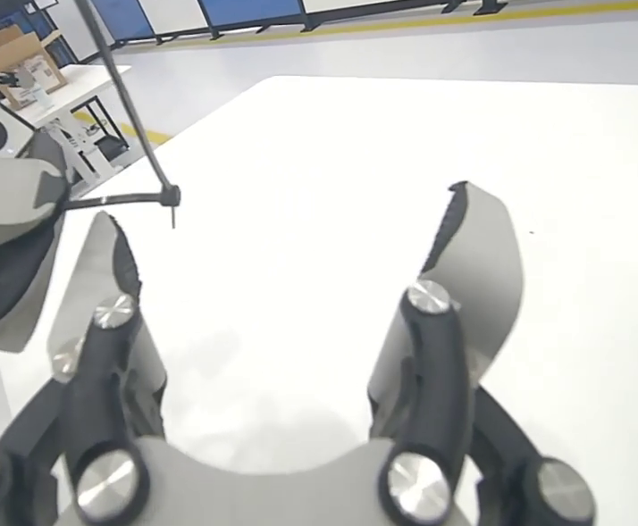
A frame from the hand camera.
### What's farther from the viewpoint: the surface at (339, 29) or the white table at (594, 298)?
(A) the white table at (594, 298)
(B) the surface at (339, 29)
B

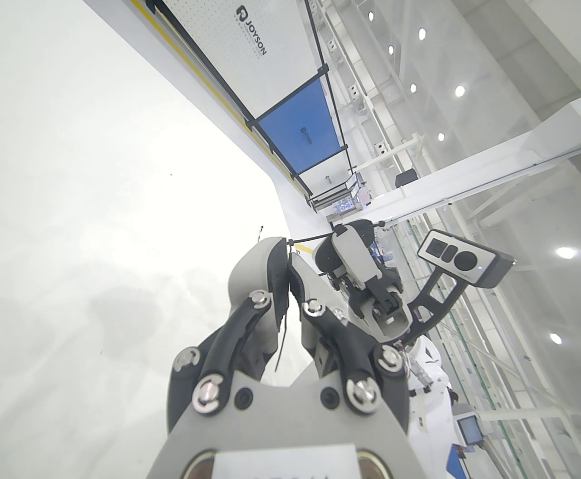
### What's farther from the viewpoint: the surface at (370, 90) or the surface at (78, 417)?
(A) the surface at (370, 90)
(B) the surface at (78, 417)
A

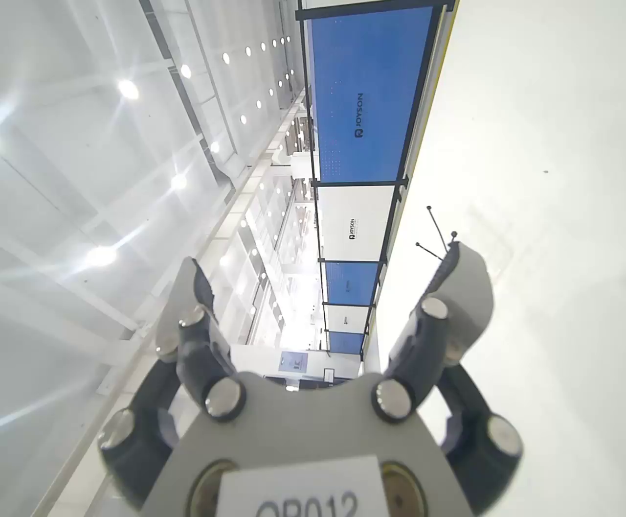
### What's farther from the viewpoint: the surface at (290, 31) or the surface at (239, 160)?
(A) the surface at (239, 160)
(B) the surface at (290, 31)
B

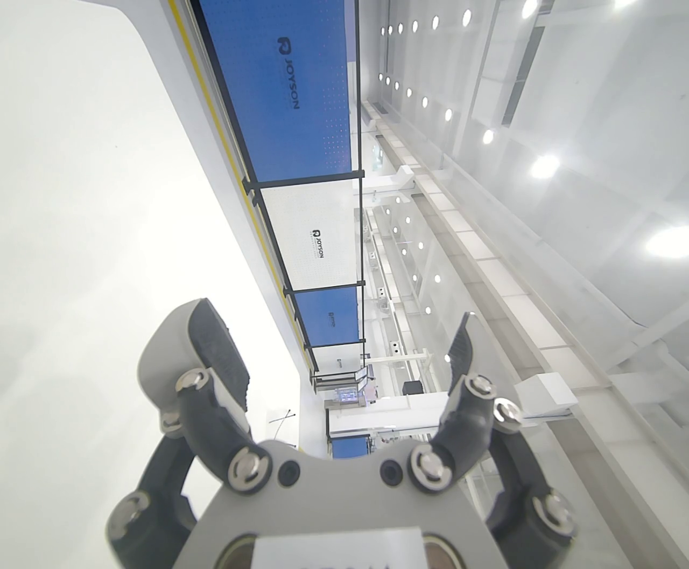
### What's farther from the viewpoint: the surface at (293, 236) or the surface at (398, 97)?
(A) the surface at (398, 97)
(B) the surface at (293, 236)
A

